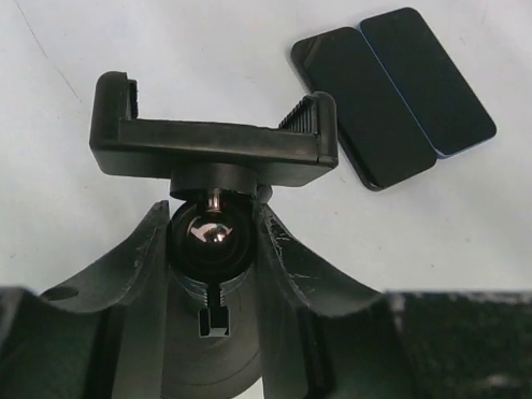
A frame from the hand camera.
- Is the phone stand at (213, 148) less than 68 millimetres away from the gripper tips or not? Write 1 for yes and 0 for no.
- 1
